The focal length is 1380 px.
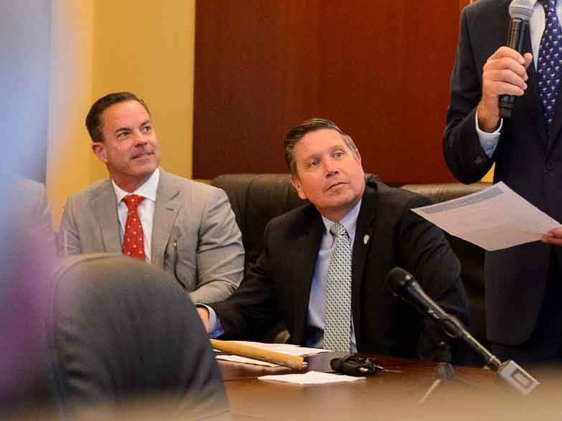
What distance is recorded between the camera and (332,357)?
347cm

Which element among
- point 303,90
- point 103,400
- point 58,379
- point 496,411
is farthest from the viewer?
point 303,90

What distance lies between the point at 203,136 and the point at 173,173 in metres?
0.41

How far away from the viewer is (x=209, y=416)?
123cm

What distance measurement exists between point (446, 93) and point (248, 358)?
90.4 inches

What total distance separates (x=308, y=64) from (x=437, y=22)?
2.67 ft

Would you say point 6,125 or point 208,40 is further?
point 208,40

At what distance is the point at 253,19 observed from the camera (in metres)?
6.39

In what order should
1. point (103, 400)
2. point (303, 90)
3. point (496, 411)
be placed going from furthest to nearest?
point (303, 90) > point (103, 400) > point (496, 411)

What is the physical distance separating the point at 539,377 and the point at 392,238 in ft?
3.44

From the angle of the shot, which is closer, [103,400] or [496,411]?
[496,411]

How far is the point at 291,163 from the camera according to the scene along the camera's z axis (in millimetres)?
4226

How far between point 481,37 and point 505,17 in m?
0.09

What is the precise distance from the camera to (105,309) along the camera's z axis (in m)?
1.23

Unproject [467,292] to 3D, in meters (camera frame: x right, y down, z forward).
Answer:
(0.60, 0.26, 4.42)

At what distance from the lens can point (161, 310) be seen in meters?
1.29

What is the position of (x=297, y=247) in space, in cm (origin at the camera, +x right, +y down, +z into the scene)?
(5, 11, 407)

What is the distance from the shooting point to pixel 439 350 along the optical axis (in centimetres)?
372

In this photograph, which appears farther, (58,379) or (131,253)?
(131,253)

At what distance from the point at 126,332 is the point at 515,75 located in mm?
2037

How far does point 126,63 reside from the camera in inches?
283

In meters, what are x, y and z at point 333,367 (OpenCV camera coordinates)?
(0.12, 0.37, 3.27)

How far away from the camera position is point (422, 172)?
5.58 metres
